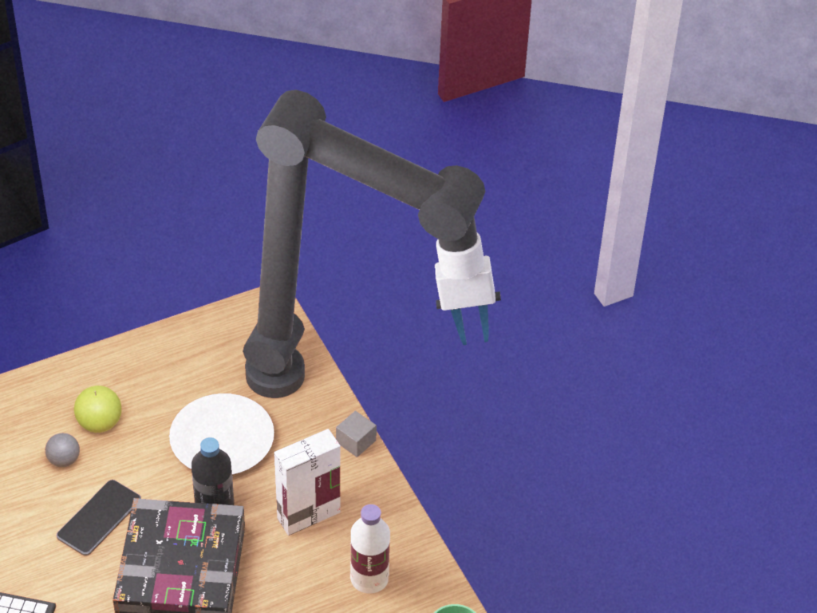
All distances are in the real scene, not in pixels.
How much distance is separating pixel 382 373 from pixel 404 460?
0.253m

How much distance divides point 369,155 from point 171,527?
67.4 centimetres

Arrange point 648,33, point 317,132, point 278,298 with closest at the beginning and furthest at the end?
point 317,132 → point 278,298 → point 648,33

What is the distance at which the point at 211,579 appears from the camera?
293.4 centimetres

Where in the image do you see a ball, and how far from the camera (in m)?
(62,449), 3.108 m

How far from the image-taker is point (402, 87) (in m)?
5.000

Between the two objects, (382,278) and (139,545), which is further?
(382,278)

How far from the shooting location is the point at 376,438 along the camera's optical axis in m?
3.196

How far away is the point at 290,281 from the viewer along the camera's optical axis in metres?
3.067

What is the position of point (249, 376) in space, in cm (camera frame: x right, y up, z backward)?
(-27.1, -11.9, -324.7)

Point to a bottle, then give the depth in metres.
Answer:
[212, 474], 2.996 metres

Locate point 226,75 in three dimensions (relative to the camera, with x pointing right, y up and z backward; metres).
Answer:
(-0.478, 0.608, -5.014)

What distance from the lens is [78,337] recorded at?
14.406 feet

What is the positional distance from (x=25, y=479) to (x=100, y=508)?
14.6 centimetres

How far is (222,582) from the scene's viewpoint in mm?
2931

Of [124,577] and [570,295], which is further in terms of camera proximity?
[570,295]

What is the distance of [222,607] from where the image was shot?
290.1 cm

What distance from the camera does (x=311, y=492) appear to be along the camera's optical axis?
9.895 feet

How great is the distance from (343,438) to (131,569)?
434mm
